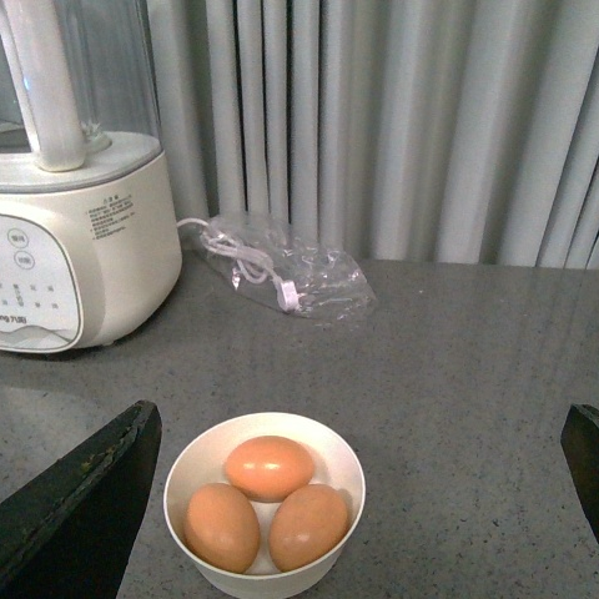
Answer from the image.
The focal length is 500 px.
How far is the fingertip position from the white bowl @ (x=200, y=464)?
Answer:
It's 9.6 inches.
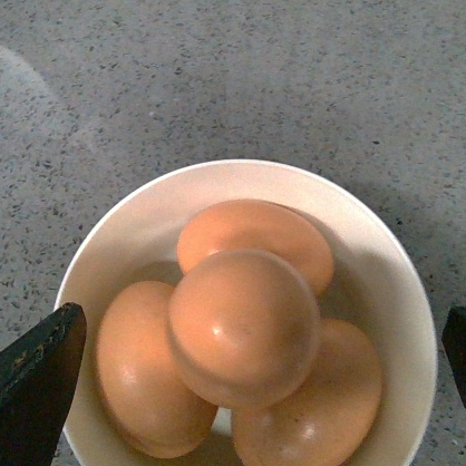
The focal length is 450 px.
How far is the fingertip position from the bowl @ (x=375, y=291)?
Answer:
It's 2.7 inches.
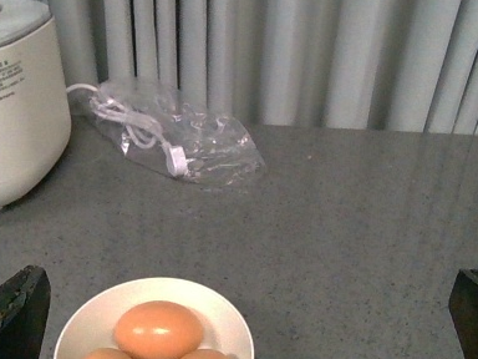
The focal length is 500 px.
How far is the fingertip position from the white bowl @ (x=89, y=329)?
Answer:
It's 9.6 inches.
